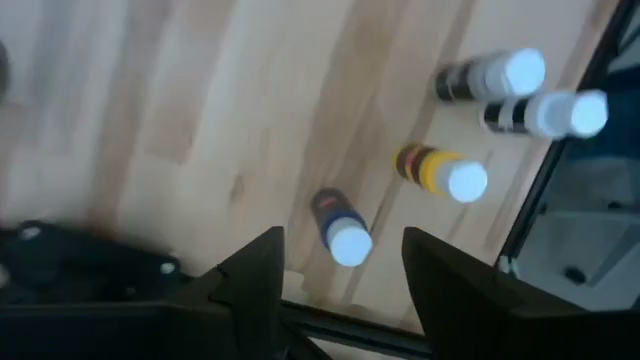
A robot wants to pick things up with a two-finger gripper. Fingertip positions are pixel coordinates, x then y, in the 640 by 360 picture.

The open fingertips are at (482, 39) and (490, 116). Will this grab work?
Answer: Yes

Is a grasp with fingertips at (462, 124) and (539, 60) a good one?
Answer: Yes

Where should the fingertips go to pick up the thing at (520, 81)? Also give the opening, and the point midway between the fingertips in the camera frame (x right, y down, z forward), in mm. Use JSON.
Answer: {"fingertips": [[489, 38], [494, 115]], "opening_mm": 53, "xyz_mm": [119, -74, 226]}

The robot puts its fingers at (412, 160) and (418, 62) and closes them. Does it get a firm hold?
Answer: No

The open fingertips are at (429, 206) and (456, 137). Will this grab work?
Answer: Yes

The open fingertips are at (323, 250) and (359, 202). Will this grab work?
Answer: Yes

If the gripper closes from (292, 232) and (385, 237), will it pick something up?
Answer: Yes

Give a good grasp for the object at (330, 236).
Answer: [[309, 247], [374, 210]]

